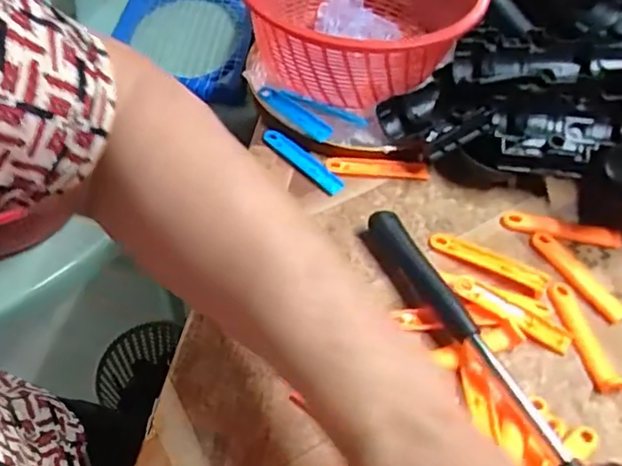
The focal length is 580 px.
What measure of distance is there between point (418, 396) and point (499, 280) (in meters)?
0.196

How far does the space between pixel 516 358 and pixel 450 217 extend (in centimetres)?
11.5

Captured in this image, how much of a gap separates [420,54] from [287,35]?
0.093 metres

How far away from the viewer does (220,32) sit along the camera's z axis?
3.676 feet

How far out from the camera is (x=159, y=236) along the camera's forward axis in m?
0.277

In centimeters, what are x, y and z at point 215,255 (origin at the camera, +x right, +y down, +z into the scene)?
(-4.5, 1.1, 26.0)

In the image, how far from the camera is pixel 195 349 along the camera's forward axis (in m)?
0.337

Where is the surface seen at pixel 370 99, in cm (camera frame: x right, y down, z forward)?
(4.2, -10.3, 49.3)

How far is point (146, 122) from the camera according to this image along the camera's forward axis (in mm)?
291

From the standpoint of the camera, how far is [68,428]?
404mm

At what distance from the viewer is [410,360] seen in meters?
0.239

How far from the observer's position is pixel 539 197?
18.80 inches

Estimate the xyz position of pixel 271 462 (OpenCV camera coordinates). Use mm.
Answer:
(-22, 122, 303)

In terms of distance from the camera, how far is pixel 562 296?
1.333 ft

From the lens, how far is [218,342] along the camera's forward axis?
0.342 metres
